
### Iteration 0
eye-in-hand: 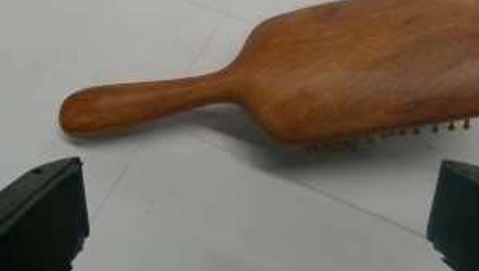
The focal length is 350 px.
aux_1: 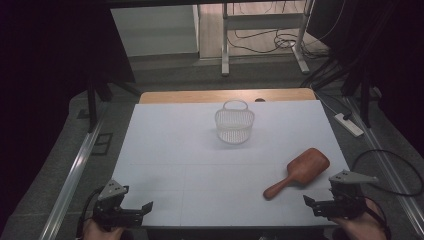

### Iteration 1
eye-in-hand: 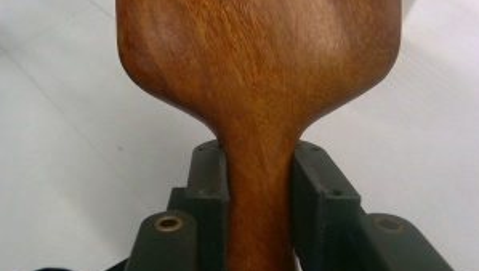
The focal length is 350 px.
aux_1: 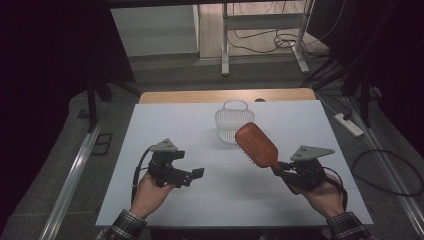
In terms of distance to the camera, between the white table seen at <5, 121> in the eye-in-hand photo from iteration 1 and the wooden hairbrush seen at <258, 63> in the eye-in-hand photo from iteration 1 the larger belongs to the white table.
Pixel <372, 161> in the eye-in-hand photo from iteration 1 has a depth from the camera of 24.1 centimetres.
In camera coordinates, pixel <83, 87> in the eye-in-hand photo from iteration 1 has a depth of 27.9 centimetres.
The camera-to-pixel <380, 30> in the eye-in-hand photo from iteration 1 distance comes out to 8.8 centimetres.
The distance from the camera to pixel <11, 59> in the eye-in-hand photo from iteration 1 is 29.6 centimetres.
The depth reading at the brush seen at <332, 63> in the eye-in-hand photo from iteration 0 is 17.3 centimetres.
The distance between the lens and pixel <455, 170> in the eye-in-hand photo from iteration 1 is 23.7 centimetres.
